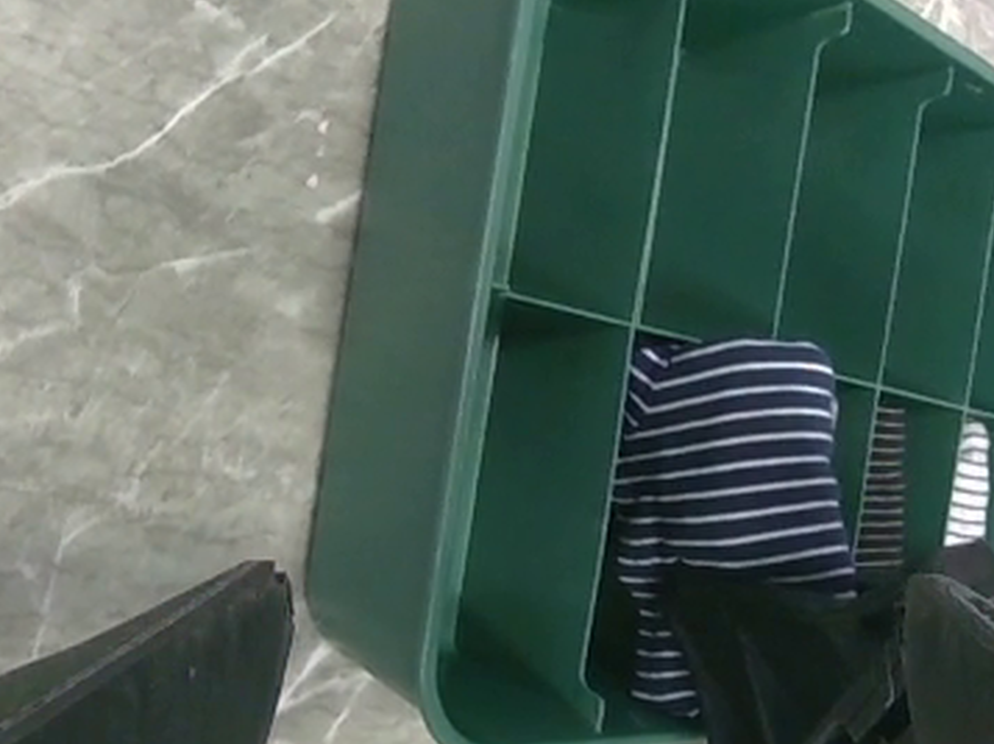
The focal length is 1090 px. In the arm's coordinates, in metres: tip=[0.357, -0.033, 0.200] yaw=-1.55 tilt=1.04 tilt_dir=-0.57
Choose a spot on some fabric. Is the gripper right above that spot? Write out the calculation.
Fabric: pixel (725, 469)
Spot straight below the gripper: (130, 482)
Gap right in the picture ≈ 0.130 m
Gap up in the picture ≈ 0.004 m
Picture right, in the arm's axes = (cos(yaw), sin(yaw)) = (cos(-1.55), sin(-1.55)) = (0.021, -1.000)
Picture up, in the arm's axes = (-sin(yaw), cos(yaw)) = (1.000, 0.021)
Move = gap right * picture right + gap up * picture up = 0.130 * (0.021, -1.000) + 0.004 * (1.000, 0.021) = (0.007, -0.130) m
New position = tip + move = (0.357, -0.033) + (0.007, -0.130) = (0.364, -0.163) m
Length of the move = sqrt(0.007^2 + (-0.130)^2) = 0.130 m
Lined up (within 0.02 m)? 0.130 >= 0.02, so no
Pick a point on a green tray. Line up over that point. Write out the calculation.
Green tray: pixel (655, 121)
Spot straight below the gripper: (130, 482)
Gap right in the picture ≈ 0.111 m
Gap up in the picture ≈ 0.099 m
Picture right, in the arm's axes = (cos(yaw), sin(yaw)) = (cos(-1.55), sin(-1.55)) = (0.021, -1.000)
Picture up, in the arm's axes = (-sin(yaw), cos(yaw)) = (1.000, 0.021)
Move = gap right * picture right + gap up * picture up = 0.111 * (0.021, -1.000) + 0.099 * (1.000, 0.021) = (0.101, -0.109) m
New position = tip + move = (0.357, -0.033) + (0.101, -0.109) = (0.458, -0.142) m
Length of the move = sqrt(0.101^2 + (-0.109)^2) = 0.149 m
Already lined up (within 0.02 m)? 0.149 >= 0.02, so no
